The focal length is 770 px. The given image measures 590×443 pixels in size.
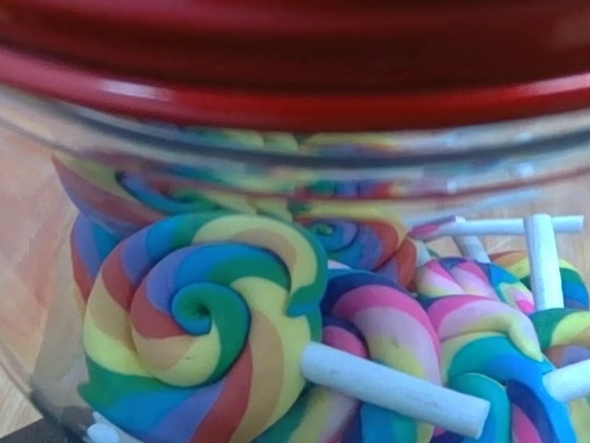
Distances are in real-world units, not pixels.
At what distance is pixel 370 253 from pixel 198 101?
21 mm

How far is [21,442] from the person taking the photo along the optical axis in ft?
0.324

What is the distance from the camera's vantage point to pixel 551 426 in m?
0.069

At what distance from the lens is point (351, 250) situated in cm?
7.2

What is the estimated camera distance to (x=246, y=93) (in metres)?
0.063

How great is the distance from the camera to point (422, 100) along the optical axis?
6.0 centimetres

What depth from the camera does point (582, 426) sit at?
70mm

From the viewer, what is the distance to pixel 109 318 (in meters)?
0.077

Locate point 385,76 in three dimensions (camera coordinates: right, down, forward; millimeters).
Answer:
(7, -11, 60)

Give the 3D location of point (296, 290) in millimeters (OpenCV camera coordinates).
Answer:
(0, 6, 72)

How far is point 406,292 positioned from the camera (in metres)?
0.071

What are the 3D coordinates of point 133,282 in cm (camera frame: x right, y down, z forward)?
(-1.5, 0.6, 7.6)

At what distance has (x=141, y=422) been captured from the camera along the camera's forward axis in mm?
76
